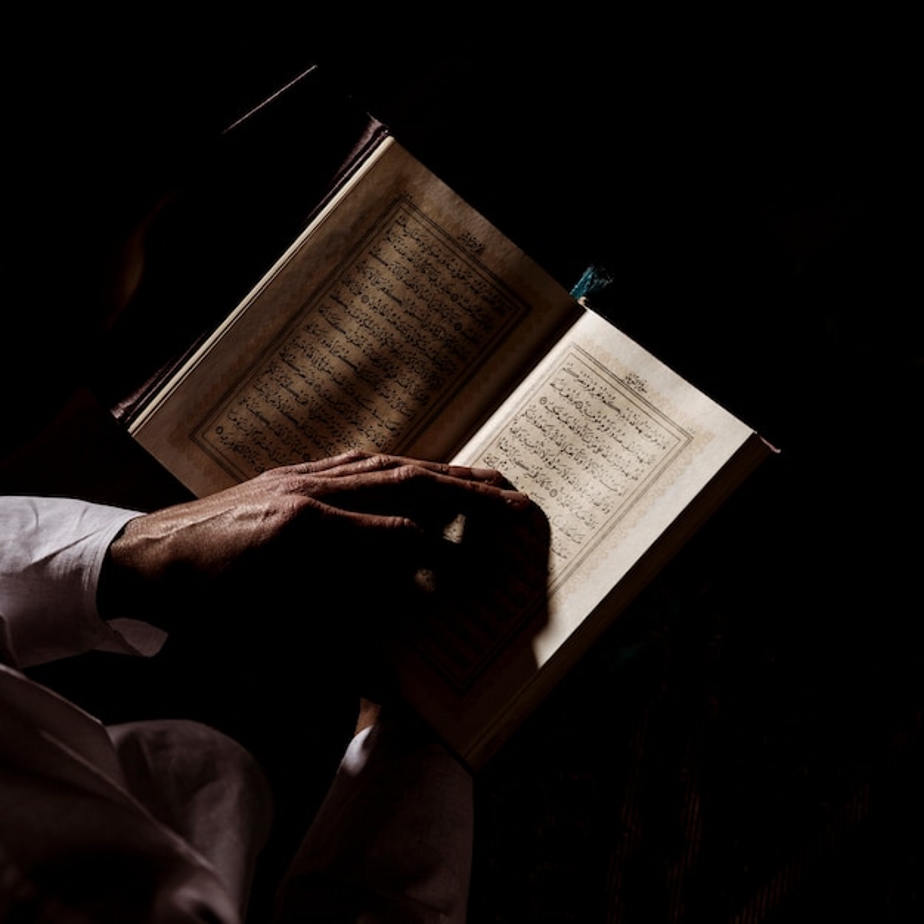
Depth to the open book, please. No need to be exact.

Depth: 0.54 metres.

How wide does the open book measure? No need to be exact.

My estimate is 0.27 metres.

